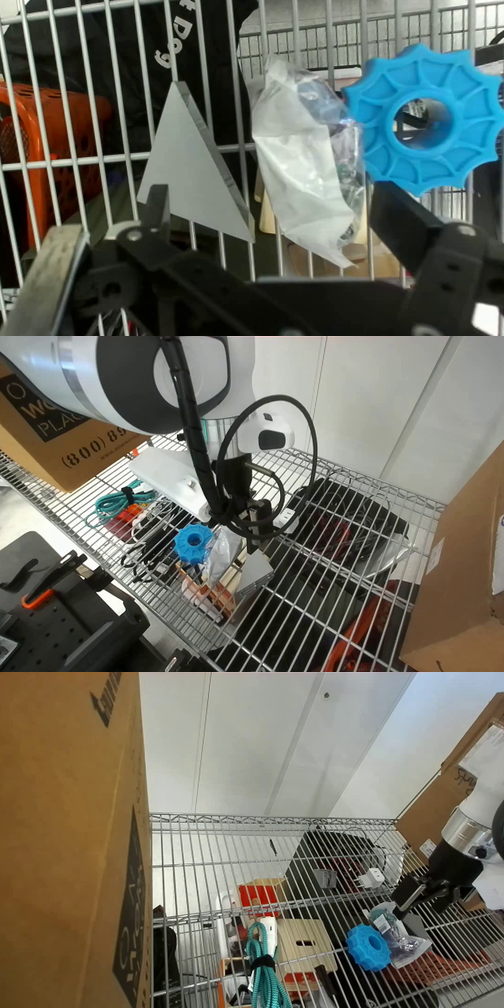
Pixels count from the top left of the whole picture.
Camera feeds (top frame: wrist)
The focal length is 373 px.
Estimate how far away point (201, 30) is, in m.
0.25
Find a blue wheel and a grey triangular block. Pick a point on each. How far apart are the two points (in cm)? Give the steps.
Blue wheel: pixel (372, 124), depth ≈ 20.9 cm
Grey triangular block: pixel (189, 163), depth ≈ 22.2 cm
Difference across the image ≈ 10.5 cm
Depth difference = 22.2 - 20.9 = 1.3 cm
Distance = sqrt(difference across the image^2 + depth difference^2) = sqrt(10.5^2 + 1.3^2) = 10.6 cm
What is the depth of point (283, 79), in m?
0.18
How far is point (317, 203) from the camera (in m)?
0.18
